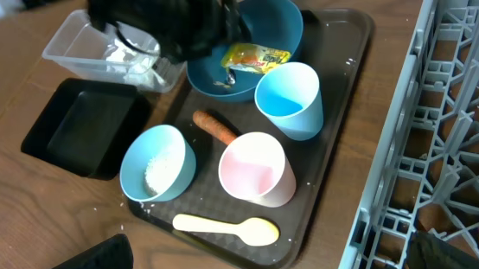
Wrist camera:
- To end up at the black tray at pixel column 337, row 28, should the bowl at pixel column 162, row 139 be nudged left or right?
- Right
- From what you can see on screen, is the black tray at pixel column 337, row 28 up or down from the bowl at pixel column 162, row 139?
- Up
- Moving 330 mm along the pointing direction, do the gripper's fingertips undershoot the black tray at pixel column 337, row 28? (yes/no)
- Yes
